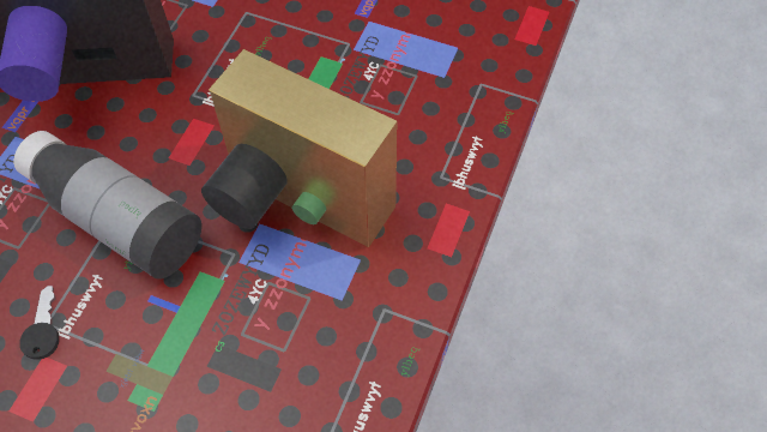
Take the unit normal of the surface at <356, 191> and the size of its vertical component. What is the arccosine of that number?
Approximately 90°.
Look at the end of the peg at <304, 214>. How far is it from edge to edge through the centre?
Approximately 0.017 m.
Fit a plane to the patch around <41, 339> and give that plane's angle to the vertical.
Approximately 90°.
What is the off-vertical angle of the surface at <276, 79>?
Approximately 90°.
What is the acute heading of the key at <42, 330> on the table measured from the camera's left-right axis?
Approximately 80°.
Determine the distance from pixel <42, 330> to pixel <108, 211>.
Approximately 0.077 m.
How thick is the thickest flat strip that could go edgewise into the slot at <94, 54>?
Approximately 0.011 m.
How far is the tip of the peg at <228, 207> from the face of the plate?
Approximately 0.033 m.
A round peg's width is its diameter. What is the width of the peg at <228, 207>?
Approximately 0.037 m.
